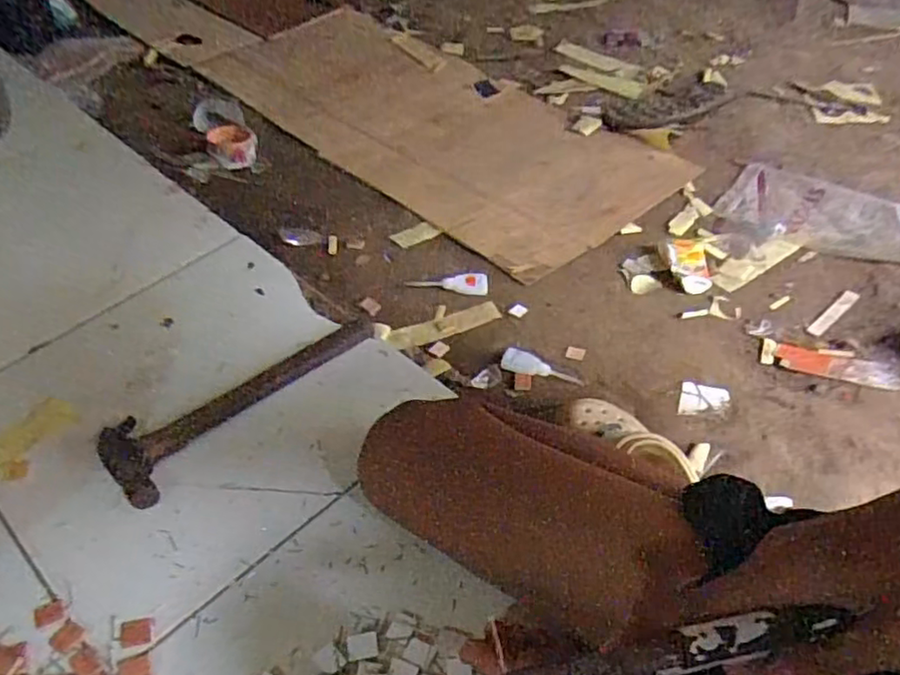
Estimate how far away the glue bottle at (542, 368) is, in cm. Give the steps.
Opposite edges: (501, 355), (579, 382)
Actual size ≈ 10.7 cm
Size in the image = √((579 - 501)² + (382 - 355)²) = 83 px
Focal length ≈ 640 px
Depth = focal length · actual size / size in the image = 640 · 10.7 / 83 = 82.5 cm
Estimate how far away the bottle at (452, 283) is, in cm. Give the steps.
Opposite edges: (405, 282), (489, 289)
Actual size ≈ 12.2 cm
Size in the image = √((489 - 405)² + (289 - 282)²) = 84 px
Depth = focal length · actual size / size in the image = 640 · 12.2 / 84 = 93.0 cm
